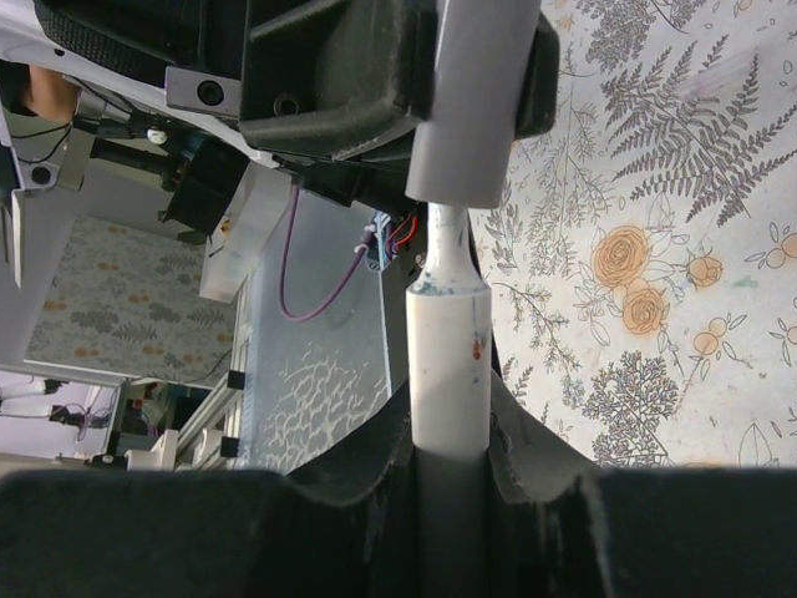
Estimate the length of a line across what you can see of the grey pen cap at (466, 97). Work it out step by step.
True size: about 1.1 cm
Opposite edges: (435, 92), (518, 107)
Size in pixels = sqrt((518 - 435)^2 + (107 - 92)^2) = 84 px
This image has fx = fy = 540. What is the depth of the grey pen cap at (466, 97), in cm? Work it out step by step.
Depth = focal length * true size / size in pixels = 540 * 1.1 / 84 = 7.1 cm
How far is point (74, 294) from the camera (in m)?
2.067
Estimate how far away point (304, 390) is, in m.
0.635
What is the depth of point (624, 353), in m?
0.307
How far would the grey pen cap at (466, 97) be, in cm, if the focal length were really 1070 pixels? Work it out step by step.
Depth = focal length * true size / size in pixels = 1070 * 1.1 / 84 = 14.0 cm
